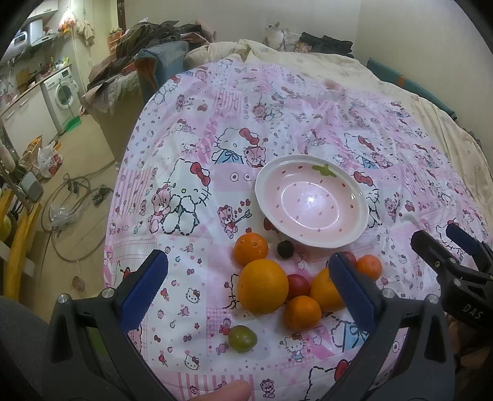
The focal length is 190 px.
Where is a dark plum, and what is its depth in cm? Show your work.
Location: (284, 248)
Edge pixels: (281, 241), (289, 258)
Size in the image = sqrt((289 - 281)^2 + (258 - 241)^2) = 19 px
Physical size: about 2.5 cm
Depth = focal length * physical size / size in the image = 190 * 2.5 / 19 = 25.0 cm
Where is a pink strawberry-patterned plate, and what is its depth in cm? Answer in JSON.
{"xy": [311, 200], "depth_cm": 31.6}
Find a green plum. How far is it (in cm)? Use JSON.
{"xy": [242, 338], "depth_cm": 15.3}
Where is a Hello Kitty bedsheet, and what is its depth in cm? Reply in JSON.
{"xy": [191, 138], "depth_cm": 35.9}
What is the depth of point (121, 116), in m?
0.60
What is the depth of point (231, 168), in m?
0.33
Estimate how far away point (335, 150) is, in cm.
39.9
